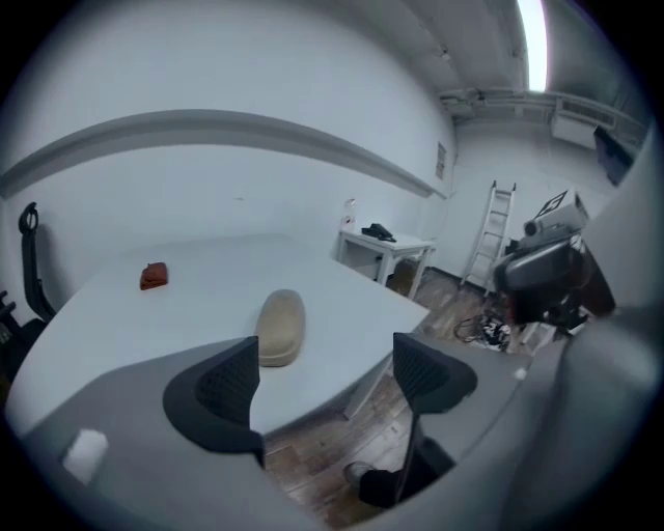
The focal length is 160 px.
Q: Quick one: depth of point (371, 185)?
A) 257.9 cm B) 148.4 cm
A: B
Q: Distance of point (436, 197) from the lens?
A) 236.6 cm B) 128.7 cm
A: A
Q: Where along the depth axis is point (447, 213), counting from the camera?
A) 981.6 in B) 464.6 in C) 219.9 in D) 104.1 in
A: D
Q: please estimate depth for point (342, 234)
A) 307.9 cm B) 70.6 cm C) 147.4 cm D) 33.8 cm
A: C
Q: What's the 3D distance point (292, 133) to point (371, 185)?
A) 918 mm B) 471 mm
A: A
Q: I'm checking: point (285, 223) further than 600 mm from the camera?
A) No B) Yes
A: B
